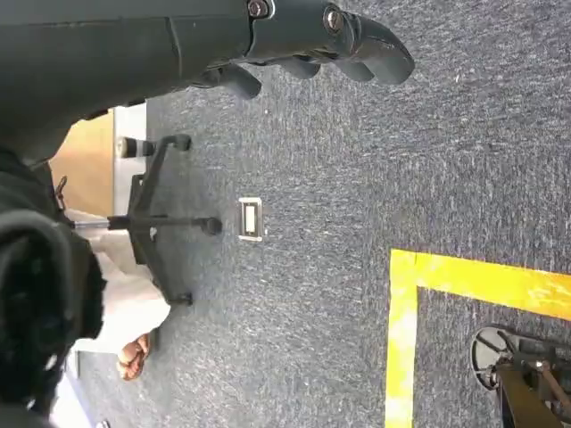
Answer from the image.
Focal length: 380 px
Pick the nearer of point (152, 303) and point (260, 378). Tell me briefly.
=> Point (260, 378), by the look of it.
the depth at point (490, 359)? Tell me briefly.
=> Roughly 0.487 m from the viewpoint.
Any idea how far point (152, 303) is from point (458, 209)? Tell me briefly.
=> 0.956 m or so.
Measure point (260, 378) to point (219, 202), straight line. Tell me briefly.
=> I get 0.450 m.
